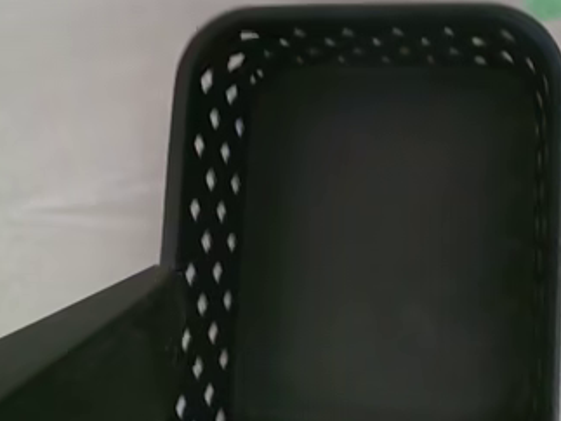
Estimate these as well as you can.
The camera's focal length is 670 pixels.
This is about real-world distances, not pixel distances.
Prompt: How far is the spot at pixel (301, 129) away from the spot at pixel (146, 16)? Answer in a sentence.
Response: The real-world distance between the spot at pixel (301, 129) and the spot at pixel (146, 16) is approximately 0.093 m.

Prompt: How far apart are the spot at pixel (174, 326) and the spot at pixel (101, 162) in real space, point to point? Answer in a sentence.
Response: The spot at pixel (174, 326) and the spot at pixel (101, 162) sit about 0.225 m from each other.

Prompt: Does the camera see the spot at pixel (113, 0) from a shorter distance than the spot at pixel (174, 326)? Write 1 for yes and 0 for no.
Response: 0

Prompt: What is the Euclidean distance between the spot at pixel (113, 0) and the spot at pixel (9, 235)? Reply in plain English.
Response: Straight-line distance, the spot at pixel (113, 0) to the spot at pixel (9, 235): 0.119 m.

